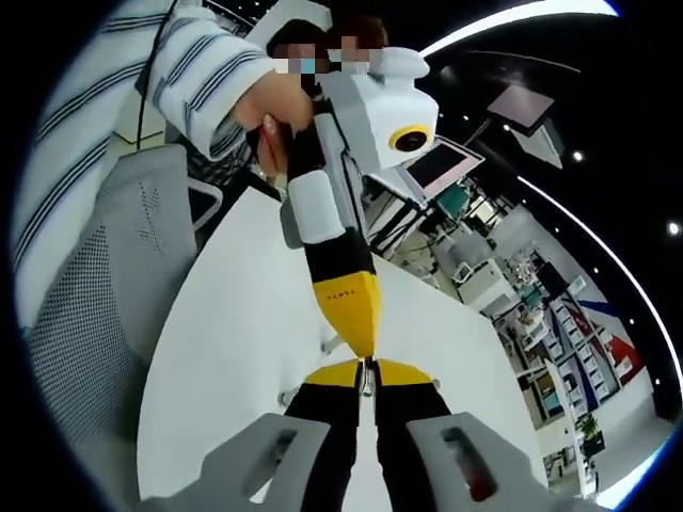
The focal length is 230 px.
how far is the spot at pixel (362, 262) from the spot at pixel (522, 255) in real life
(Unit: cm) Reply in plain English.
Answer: The 3D distance between the spot at pixel (522, 255) and the spot at pixel (362, 262) comes to 610.3 centimetres.
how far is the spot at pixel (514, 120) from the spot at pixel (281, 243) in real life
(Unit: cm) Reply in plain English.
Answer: The 3D distance between the spot at pixel (281, 243) and the spot at pixel (514, 120) comes to 59.9 centimetres.
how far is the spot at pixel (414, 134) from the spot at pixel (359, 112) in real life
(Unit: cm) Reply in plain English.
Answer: The 3D distance between the spot at pixel (359, 112) and the spot at pixel (414, 134) comes to 4.2 centimetres.
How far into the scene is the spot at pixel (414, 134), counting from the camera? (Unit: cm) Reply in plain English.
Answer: Looking through the camera, the spot at pixel (414, 134) is about 12.5 centimetres away.
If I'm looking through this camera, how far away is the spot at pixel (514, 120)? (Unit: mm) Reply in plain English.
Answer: The range from the camera to the spot at pixel (514, 120) is 353 millimetres.
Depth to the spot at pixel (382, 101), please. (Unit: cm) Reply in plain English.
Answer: In this image, the depth of the spot at pixel (382, 101) is roughly 10.1 centimetres.
